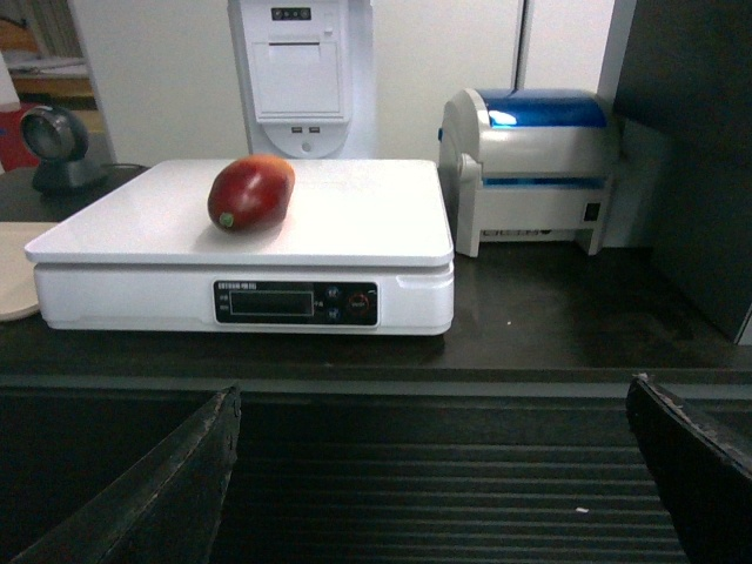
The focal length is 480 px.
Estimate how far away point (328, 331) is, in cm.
39.3
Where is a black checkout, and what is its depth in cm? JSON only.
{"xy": [528, 340], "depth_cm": 42.2}
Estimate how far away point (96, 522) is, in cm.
6.8
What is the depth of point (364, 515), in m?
0.472
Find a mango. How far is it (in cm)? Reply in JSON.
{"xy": [248, 193], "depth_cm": 36.7}
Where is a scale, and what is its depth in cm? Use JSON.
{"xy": [248, 288], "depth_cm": 37.8}
